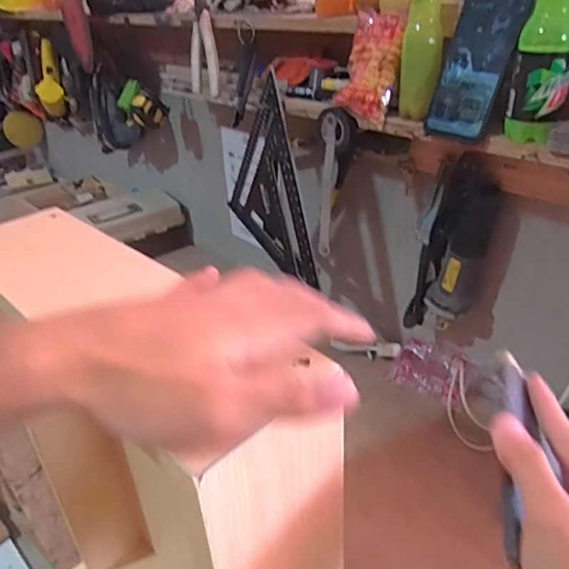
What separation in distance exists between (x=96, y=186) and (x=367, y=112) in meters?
1.546

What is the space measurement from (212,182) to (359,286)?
0.562 metres

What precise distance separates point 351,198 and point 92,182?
1329 mm

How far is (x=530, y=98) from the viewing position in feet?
1.815

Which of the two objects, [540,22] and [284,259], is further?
[284,259]

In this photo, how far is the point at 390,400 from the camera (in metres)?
0.995

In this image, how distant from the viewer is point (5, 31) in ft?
6.636

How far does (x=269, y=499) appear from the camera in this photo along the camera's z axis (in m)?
0.272

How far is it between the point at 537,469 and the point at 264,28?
2.751 ft

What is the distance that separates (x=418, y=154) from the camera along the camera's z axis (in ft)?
2.855

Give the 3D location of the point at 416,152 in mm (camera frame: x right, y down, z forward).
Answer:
(220, -220, 875)

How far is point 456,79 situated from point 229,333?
1.696 feet

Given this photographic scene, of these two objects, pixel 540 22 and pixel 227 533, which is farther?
pixel 540 22

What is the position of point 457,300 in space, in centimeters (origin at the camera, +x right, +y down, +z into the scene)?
(28.7, 2.7, 86.8)

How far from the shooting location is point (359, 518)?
74.3 centimetres

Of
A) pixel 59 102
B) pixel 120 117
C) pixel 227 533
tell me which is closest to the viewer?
pixel 227 533

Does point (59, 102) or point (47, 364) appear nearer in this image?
point (47, 364)

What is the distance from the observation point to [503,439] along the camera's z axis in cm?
29.8

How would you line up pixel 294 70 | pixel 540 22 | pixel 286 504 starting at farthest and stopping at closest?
pixel 294 70
pixel 540 22
pixel 286 504

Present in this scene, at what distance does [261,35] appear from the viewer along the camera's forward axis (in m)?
0.910

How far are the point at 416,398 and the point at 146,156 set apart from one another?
1.134 meters

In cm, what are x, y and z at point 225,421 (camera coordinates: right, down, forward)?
(-2.5, 5.7, 21.8)

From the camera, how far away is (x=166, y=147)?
1533 millimetres
